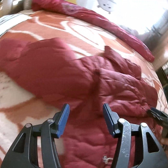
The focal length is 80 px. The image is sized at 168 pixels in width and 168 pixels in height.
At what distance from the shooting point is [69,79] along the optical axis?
0.157 m

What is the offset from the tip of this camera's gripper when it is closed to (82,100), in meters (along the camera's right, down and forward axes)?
(-0.007, -0.001, 0.035)

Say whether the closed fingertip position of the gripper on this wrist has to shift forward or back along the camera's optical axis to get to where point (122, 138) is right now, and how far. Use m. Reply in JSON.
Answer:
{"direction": "back", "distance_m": 0.082}

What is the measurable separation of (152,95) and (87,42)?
1.398 ft

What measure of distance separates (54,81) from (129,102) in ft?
0.648

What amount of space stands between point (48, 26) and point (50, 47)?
329 millimetres

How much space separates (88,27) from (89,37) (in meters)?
0.221

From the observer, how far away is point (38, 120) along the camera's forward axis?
0.138 m

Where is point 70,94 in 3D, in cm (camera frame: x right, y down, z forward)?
(-2.8, 2.0, 15.7)

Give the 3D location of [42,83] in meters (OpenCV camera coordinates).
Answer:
(-0.086, -0.001, 0.148)

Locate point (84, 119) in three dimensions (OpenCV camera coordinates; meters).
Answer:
(0.000, 0.071, 0.149)

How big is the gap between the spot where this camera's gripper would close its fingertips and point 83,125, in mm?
46

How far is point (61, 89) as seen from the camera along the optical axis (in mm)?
153

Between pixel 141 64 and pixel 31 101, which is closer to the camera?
pixel 31 101

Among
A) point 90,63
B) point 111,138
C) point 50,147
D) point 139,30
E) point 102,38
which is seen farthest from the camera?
point 139,30

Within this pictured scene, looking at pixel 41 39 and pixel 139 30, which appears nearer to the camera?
pixel 41 39

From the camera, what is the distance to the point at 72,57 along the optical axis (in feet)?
0.544

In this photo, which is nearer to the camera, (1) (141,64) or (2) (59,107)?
(2) (59,107)

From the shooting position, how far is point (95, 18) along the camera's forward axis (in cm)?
60.2

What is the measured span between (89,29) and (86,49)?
32.3cm

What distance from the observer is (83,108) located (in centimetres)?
16.0

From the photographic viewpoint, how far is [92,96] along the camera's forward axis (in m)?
0.175

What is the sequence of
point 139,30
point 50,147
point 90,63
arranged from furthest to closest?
point 139,30
point 90,63
point 50,147

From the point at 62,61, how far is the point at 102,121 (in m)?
0.152

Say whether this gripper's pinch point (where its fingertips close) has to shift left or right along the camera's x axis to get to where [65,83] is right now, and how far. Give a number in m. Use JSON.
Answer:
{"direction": "left", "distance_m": 0.040}

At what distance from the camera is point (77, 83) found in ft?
0.529

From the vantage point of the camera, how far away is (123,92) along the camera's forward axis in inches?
7.74
